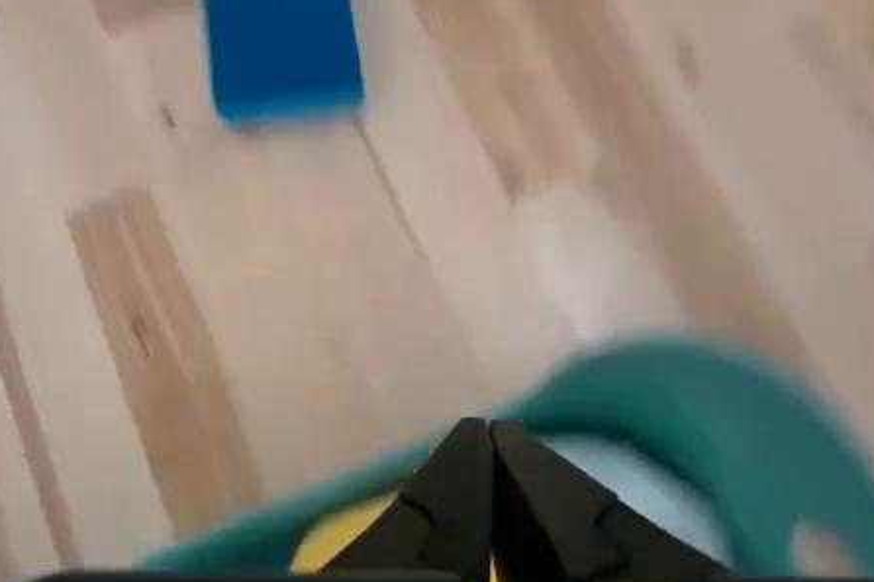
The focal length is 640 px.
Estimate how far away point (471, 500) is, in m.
0.07
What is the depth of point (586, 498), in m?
0.07
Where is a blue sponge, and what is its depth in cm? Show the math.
Position in the image: (283, 42)
Endpoints: (211, 54), (357, 41)
Size in the image = √((357 - 211)² + (54 - 41)²) = 147 px
Physical size ≈ 6.4 cm
Depth = focal length × physical size / size in the image = 640 × 6.4 / 147 = 27.9 cm
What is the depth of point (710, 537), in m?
0.18
